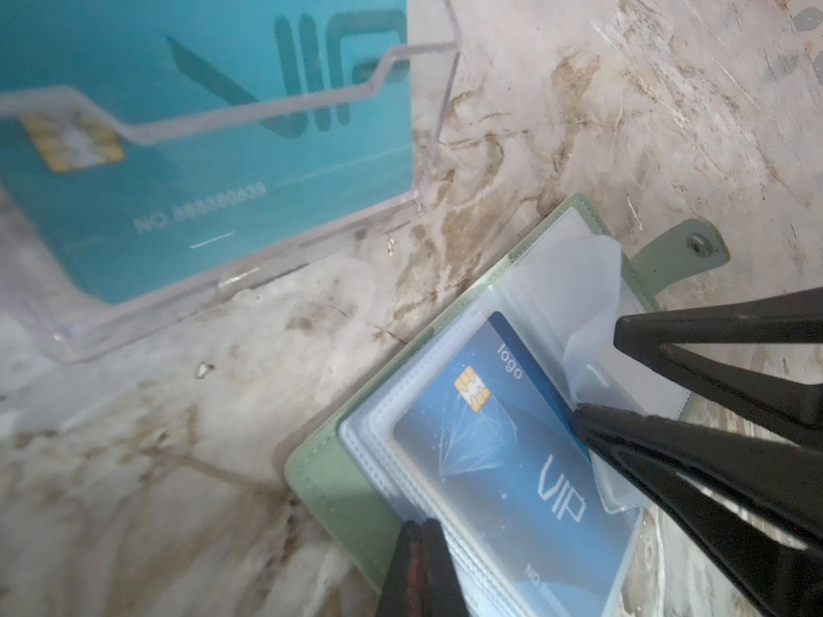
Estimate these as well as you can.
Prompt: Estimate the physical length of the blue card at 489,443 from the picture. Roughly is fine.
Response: 84 mm.

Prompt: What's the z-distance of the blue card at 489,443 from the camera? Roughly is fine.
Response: 105 mm.

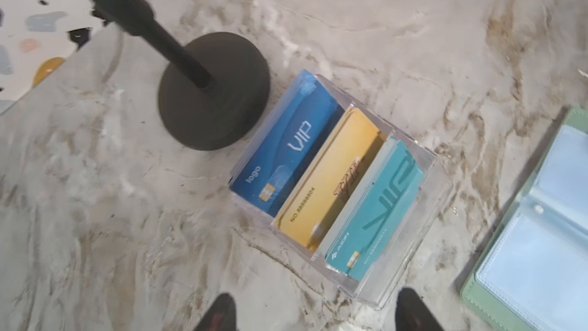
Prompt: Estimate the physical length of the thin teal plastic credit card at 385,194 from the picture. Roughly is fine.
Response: 85 mm.

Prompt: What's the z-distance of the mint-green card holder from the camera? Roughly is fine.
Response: 213 mm.

